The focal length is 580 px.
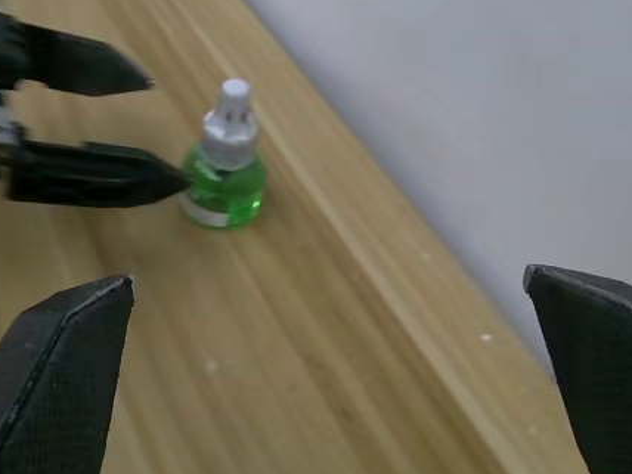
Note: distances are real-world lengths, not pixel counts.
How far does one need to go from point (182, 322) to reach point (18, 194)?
0.290ft

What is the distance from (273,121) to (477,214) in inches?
5.26

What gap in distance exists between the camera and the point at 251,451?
229 mm

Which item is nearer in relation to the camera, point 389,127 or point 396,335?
point 396,335

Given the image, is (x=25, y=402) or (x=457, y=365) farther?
(x=457, y=365)

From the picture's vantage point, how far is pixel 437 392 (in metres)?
0.262

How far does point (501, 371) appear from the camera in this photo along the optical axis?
0.902 feet

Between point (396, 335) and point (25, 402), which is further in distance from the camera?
point (396, 335)

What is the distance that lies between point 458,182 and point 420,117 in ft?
0.149

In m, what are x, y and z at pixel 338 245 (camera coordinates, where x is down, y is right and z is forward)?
(0.005, 0.012, 0.304)

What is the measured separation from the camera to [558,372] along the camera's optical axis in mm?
97

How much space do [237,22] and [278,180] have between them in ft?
0.525

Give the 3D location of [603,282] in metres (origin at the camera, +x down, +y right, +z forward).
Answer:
(0.007, 0.045, 0.091)

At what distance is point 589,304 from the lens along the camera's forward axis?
0.283 feet

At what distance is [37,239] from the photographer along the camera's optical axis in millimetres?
271

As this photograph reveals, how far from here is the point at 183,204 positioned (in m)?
0.298

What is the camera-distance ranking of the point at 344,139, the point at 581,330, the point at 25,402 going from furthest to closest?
the point at 344,139 > the point at 581,330 > the point at 25,402

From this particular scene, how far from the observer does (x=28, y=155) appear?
0.223 meters

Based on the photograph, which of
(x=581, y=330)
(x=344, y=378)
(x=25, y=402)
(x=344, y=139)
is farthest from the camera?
(x=344, y=139)

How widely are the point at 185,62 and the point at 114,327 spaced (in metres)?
0.318

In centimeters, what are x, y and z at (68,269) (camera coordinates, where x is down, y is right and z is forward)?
(1.5, -11.5, 26.3)

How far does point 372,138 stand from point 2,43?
23.3 centimetres

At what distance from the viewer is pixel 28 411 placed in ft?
0.204
